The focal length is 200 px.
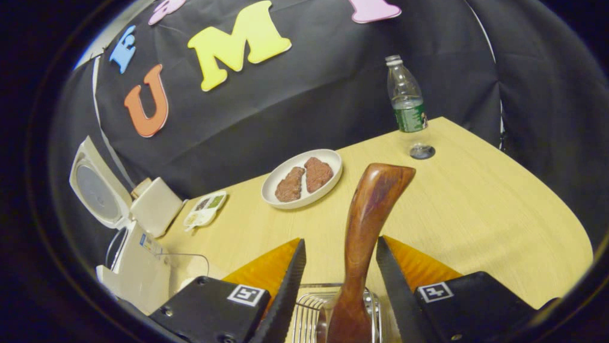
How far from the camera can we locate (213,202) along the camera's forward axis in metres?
0.56

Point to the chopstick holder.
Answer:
(305, 321)

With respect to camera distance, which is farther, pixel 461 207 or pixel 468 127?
pixel 468 127

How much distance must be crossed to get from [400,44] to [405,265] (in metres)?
0.65

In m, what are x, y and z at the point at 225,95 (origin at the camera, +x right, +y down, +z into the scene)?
(-0.289, -0.295, 0.593)

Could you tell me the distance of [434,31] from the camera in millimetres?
355

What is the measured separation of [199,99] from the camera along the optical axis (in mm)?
597

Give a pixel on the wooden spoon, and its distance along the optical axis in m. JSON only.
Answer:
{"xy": [362, 245], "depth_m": 0.108}

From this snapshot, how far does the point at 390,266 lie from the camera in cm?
10.4

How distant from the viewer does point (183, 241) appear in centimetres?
44.8

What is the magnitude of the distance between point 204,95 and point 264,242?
0.60m

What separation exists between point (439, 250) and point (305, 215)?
23.7cm

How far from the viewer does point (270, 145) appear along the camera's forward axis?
673 millimetres

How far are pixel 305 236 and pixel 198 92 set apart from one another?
0.66 meters

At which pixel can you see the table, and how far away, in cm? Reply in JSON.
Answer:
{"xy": [492, 215], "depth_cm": 15.6}

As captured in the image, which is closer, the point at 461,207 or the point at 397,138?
the point at 461,207

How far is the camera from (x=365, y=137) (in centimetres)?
62.4

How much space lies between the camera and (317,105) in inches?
22.84

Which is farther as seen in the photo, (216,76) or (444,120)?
(216,76)

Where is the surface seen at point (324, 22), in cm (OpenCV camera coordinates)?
(3.4, -51.4, 42.0)

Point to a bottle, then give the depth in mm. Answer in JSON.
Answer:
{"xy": [406, 101], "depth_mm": 293}
